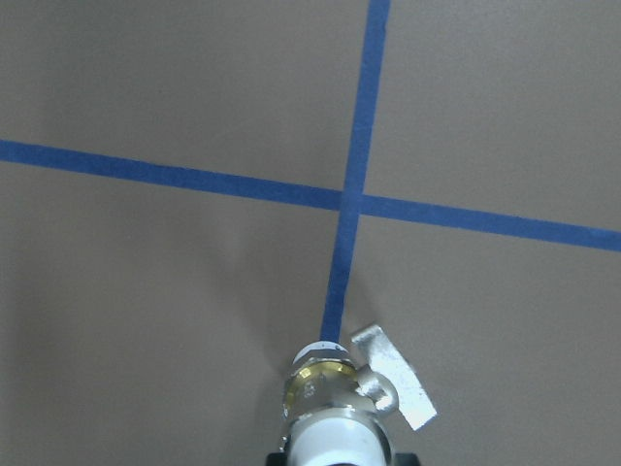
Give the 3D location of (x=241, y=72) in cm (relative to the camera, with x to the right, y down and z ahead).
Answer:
(-3.3, -7.7, 21.2)

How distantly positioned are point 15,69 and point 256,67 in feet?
0.372

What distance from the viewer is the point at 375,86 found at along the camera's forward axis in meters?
0.213

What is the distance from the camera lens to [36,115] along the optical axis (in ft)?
0.699

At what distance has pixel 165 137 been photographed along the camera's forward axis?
0.215 m

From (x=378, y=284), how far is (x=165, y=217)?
0.362 feet

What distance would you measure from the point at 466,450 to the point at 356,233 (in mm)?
130

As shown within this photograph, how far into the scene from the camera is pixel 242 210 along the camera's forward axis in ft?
0.722

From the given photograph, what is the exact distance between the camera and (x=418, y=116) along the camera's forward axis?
0.707 feet

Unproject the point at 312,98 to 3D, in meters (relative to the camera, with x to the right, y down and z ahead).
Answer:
(0.001, -0.065, 0.214)

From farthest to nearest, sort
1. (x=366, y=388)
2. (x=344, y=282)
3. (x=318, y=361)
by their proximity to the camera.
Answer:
(x=344, y=282)
(x=318, y=361)
(x=366, y=388)

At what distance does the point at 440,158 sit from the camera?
218 millimetres

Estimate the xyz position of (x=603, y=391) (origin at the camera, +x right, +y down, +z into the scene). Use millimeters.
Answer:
(153, 82, 234)

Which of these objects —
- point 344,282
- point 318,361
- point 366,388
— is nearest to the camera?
point 366,388

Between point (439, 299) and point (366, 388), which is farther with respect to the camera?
point (439, 299)

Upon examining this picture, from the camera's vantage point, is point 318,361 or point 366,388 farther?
point 318,361

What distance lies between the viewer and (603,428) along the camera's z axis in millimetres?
237

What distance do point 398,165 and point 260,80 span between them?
0.253 ft

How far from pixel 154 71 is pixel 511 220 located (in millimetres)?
186

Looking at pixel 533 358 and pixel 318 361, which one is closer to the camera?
pixel 318 361

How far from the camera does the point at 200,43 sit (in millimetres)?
210

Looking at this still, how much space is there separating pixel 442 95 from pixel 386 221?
65 mm

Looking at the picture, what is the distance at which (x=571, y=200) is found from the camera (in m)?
0.221
